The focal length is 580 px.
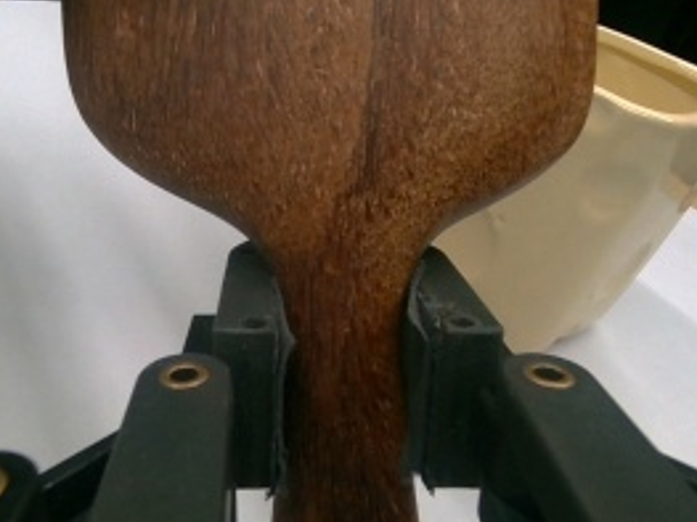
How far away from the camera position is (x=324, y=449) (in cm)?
8.1

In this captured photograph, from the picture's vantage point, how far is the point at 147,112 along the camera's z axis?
0.077 meters

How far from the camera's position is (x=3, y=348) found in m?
0.179

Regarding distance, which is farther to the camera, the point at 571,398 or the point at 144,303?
the point at 144,303

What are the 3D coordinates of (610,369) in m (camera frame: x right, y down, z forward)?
(0.107, 0.045, 0.251)

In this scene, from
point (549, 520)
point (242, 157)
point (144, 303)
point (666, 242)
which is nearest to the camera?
point (549, 520)

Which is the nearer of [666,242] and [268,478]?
[268,478]

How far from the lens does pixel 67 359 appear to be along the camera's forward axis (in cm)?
18.3

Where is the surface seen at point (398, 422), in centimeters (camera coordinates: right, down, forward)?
(0.7, 2.3, 8.4)

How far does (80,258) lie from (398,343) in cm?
17.5

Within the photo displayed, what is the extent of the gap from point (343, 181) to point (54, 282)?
0.544 ft

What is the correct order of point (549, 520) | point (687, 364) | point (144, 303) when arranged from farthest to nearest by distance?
point (687, 364), point (144, 303), point (549, 520)

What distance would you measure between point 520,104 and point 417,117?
1.5cm

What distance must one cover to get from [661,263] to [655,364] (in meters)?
0.088

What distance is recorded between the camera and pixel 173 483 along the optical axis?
0.052 meters

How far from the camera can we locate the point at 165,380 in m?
0.067

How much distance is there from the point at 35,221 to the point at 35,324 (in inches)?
2.31

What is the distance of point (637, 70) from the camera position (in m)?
0.236

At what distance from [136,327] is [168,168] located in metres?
0.134

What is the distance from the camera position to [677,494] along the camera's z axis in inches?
2.20

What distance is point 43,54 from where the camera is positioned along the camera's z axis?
0.336 meters

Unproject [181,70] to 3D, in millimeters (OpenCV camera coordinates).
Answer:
(-23, -27, 78)

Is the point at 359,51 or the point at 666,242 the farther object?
the point at 666,242
